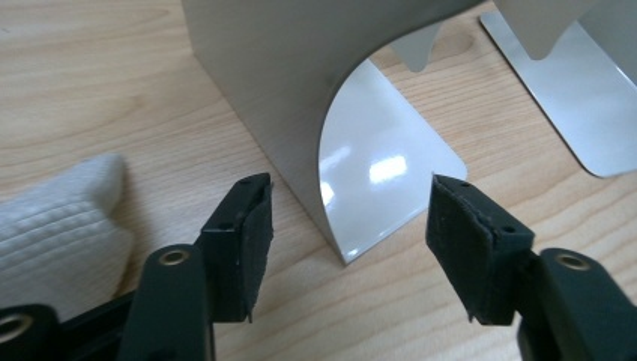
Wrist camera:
Query: what's the real distance pixel 227,78 to the white ribbed cloth at 57,226
I need it in centimeters.
Result: My estimate is 8.3 centimeters.
Query: Where along the depth axis is the white ribbed cloth at 57,226, counting from the camera? I need it in centimeters.
Result: 8.2 centimeters.
Query: Tell me if pixel 431,142 is farther away than pixel 436,313. Answer yes or no.
Result: yes
Query: Tell me the distance between the camera and pixel 8,173. I need it in centimeters.
Result: It's about 13.0 centimeters away.
Query: For this image, determine the depth of pixel 62,130. I need it in centimeters.
Result: It's 14.2 centimeters away.
Query: Checking: how far is pixel 328,245 from my camera right now? I need it in centimeters.
Result: That's 13.6 centimeters.
Query: distance from camera to pixel 227,78? I need it in centimeters.
Result: Estimated at 13.8 centimeters.
Query: Let me know the depth of pixel 187,155. I need it in centimeters.
Result: I'd say 14.6 centimeters.
